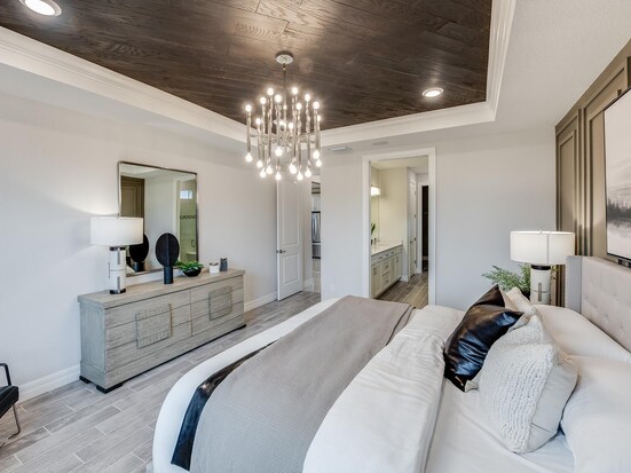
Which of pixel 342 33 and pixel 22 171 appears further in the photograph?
pixel 22 171

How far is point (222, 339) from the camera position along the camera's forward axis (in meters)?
3.60

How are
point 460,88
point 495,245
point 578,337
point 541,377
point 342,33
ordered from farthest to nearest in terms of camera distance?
point 495,245
point 460,88
point 342,33
point 578,337
point 541,377

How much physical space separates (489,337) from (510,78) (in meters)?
1.82

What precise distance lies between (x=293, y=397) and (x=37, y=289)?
2476mm

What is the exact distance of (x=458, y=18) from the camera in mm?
1864

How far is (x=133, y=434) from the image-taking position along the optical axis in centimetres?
202

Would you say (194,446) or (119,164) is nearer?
(194,446)

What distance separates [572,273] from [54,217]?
401cm

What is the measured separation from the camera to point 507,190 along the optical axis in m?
3.73

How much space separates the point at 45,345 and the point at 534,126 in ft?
16.7

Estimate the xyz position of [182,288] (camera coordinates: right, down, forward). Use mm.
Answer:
(-1362, 525, 3148)

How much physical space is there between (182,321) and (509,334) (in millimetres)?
2835

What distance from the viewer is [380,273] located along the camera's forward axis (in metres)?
5.23

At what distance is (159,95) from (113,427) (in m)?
2.68

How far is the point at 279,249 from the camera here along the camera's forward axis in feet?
17.0

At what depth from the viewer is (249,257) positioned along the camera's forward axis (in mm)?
4764

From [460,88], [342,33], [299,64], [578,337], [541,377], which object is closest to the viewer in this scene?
[541,377]

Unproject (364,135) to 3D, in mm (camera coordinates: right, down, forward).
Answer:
(593, -1241, 3930)

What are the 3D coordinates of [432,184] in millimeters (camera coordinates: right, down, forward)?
(1458, -650, 4077)

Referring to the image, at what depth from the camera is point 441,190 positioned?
4.04 m

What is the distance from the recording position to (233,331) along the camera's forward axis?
3833 mm

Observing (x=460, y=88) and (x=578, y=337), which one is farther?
(x=460, y=88)
